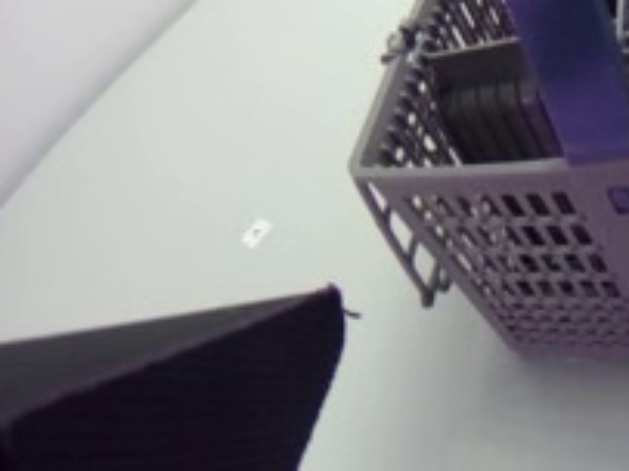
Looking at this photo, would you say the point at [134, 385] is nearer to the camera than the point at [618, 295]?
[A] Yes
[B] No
A

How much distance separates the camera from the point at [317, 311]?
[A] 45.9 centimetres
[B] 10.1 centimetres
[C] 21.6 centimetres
B

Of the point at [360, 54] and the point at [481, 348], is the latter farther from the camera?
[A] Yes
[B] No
B

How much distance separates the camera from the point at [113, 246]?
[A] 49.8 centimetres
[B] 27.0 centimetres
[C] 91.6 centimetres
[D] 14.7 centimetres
A

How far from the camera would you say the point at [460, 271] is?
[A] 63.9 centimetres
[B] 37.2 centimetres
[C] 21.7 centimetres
C

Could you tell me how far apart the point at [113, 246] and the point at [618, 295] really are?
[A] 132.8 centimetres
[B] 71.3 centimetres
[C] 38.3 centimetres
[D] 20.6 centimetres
C

